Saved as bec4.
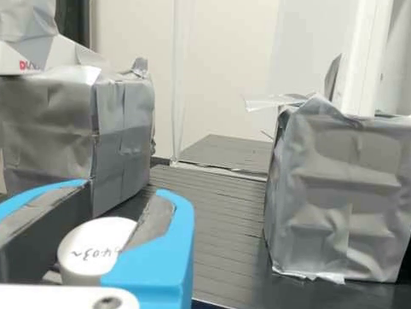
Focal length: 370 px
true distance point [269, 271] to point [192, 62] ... 940 mm
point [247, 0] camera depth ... 1032 mm
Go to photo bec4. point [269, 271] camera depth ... 257 mm
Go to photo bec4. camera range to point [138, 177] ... 376 mm
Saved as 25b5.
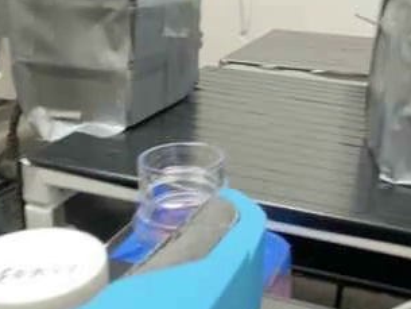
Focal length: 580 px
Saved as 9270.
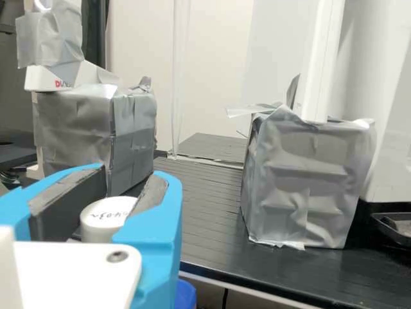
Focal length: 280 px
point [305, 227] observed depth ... 254 mm
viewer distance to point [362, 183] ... 242 mm
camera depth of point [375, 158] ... 254 mm
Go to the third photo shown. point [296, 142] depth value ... 236 mm
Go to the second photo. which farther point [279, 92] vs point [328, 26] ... Point [328, 26]
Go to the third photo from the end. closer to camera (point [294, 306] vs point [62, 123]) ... Point [294, 306]
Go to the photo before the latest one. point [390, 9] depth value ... 295 mm
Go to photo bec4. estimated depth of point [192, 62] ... 1123 mm
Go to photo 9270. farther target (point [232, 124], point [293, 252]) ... Point [232, 124]
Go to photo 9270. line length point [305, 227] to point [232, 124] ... 859 mm
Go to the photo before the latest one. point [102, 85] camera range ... 359 mm
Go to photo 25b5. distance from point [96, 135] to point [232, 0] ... 884 mm
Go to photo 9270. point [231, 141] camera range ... 692 mm
